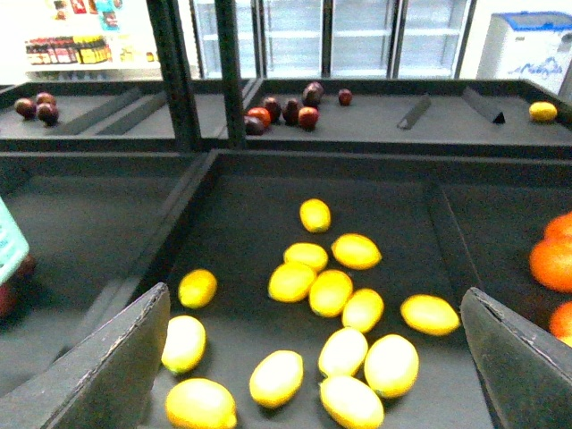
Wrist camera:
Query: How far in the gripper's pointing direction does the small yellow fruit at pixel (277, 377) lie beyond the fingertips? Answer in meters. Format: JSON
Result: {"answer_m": 0.218}
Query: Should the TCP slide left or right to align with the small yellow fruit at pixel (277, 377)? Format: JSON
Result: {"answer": "left"}
